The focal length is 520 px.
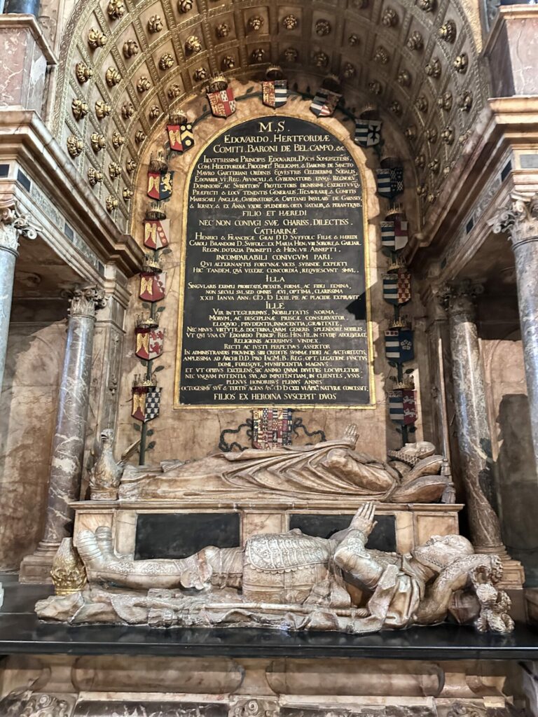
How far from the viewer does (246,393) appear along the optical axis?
8055 mm

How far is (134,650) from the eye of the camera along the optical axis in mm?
4051

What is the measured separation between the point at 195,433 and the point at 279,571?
3.46 meters

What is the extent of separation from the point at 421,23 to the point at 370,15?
109 centimetres

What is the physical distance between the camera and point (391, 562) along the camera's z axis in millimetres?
5000

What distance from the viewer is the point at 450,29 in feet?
22.1

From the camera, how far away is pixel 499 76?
577cm

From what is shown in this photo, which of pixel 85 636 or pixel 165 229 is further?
pixel 165 229

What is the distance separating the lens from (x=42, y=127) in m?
5.45

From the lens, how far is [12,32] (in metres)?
5.68

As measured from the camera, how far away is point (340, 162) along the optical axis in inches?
351

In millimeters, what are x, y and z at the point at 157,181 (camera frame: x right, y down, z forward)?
(-1896, -3020, 8938)

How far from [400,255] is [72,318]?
510 centimetres

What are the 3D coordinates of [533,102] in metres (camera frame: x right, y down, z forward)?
(2.56, -2.48, 5.07)

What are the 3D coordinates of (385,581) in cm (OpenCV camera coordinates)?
(101, 193, 454)

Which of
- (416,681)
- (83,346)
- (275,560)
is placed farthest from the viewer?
(83,346)

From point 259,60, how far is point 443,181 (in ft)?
13.7

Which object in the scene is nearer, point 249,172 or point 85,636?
point 85,636

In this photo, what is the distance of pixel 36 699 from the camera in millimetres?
4035

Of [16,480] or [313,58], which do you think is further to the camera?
[313,58]

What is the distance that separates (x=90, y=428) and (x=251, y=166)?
5.04 m

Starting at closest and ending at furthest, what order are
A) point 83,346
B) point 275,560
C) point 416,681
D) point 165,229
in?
1. point 416,681
2. point 275,560
3. point 83,346
4. point 165,229

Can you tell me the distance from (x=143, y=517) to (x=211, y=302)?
3760mm
